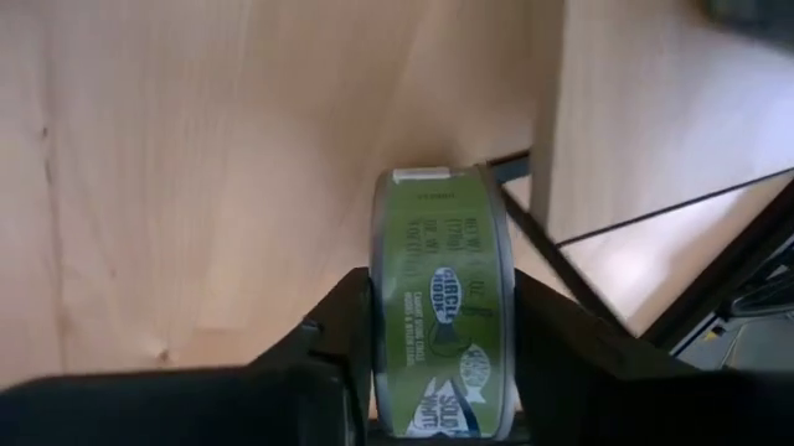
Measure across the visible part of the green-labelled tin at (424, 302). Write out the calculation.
Physical size ≈ 3.0 cm
Edge pixels: (376, 303), (512, 302)
Apparent size = √((512 - 376)² + (303 - 302)²) = 136 px
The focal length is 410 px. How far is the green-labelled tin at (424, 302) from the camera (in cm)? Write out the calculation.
Depth = focal length × physical size / apparent size = 410 × 3.0 / 136 = 9.0 cm
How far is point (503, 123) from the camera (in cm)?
15.8
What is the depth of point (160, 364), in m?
0.186
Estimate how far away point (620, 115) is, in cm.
11.9
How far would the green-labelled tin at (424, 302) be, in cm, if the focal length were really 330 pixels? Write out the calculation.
Depth = focal length × physical size / apparent size = 330 × 3.0 / 136 = 7.3 cm
